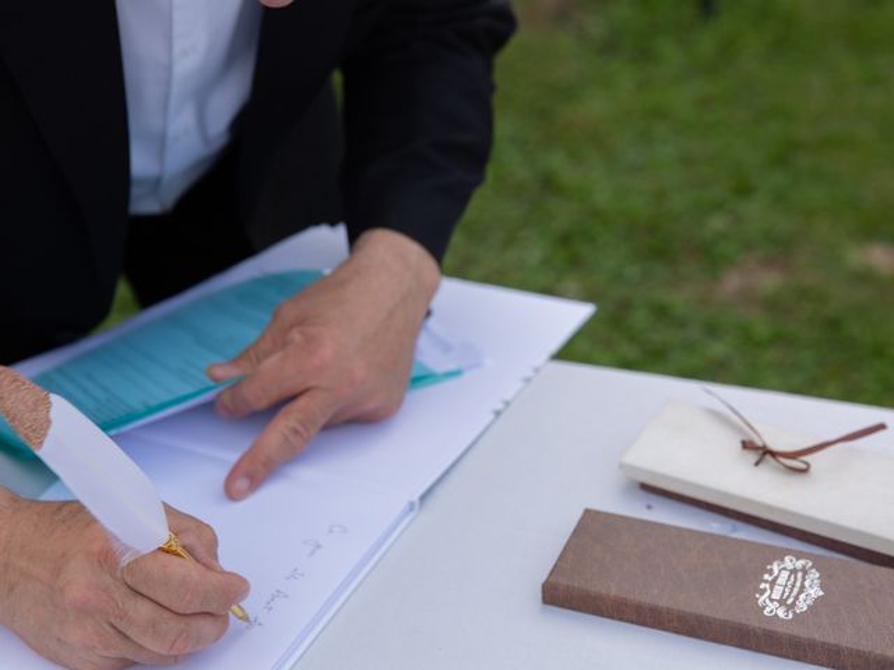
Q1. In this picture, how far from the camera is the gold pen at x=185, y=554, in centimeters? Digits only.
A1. 98.3

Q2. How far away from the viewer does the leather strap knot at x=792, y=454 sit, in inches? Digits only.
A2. 43.8

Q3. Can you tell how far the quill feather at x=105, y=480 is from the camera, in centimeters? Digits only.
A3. 93.1

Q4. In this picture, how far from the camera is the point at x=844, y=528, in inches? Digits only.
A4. 41.5

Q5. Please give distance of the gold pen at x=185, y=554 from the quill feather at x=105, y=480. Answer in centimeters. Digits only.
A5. 7.9

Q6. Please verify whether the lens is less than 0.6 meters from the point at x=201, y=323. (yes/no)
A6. no

